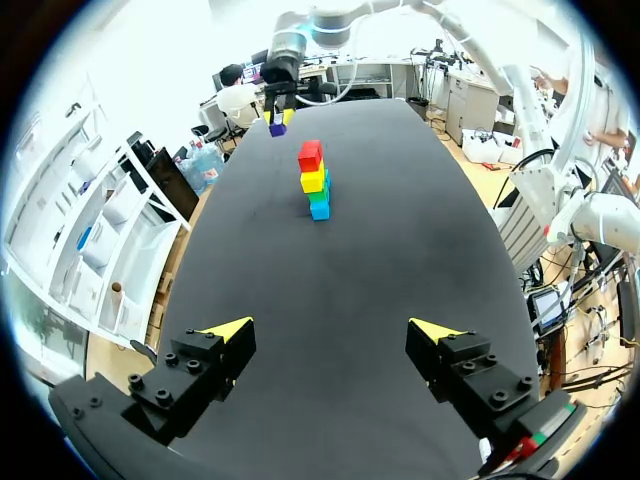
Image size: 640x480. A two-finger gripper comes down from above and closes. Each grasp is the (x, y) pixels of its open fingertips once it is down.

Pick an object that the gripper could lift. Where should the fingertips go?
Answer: [[296, 170], [326, 166]]

